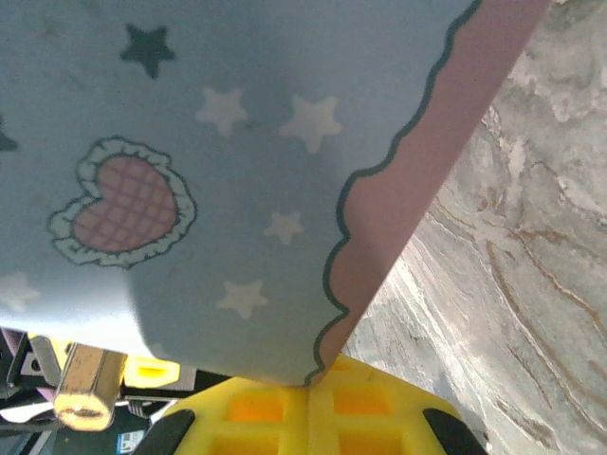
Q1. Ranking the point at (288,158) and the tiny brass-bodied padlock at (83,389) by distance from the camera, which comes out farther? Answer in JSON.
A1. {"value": "tiny brass-bodied padlock at (83,389)"}

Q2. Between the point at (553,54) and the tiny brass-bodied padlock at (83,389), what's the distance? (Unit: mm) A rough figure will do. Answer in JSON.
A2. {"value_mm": 127}

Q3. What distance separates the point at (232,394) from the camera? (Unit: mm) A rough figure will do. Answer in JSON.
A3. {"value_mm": 71}

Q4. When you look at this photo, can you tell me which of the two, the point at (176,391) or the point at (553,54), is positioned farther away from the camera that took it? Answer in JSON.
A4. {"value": "point at (176,391)"}

